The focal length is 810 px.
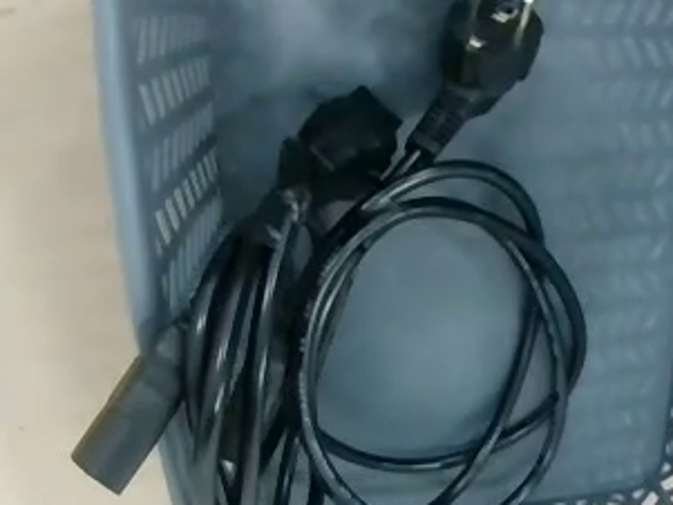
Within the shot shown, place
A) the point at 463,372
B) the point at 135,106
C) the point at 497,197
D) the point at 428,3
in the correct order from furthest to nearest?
the point at 463,372 > the point at 497,197 > the point at 428,3 > the point at 135,106

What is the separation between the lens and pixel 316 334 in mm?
289

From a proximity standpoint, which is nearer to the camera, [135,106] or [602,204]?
[135,106]

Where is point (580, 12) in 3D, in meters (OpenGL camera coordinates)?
(0.095, 0.099, -0.310)

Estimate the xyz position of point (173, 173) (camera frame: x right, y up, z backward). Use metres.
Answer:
(-0.051, 0.025, -0.248)

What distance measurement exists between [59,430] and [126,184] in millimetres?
208

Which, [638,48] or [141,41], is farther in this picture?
[638,48]

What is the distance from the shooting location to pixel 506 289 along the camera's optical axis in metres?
0.347

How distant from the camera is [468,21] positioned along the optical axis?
281 millimetres

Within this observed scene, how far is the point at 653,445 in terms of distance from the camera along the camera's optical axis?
37.1 centimetres

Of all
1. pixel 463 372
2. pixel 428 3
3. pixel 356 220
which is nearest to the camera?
pixel 356 220

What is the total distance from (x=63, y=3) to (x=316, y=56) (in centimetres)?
10.7

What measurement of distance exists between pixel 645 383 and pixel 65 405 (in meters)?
0.276

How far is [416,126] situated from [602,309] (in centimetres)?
12.8

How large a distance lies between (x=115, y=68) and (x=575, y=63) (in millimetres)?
196

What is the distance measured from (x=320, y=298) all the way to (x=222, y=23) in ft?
0.380

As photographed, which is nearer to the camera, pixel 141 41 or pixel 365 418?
pixel 141 41

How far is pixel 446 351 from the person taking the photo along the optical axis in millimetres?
356

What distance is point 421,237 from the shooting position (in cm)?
33.9

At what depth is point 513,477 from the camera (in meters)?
0.376

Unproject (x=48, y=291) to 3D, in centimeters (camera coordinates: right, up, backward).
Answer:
(-13.0, -1.5, -35.0)

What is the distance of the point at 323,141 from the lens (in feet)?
0.898

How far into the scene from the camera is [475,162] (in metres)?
0.307
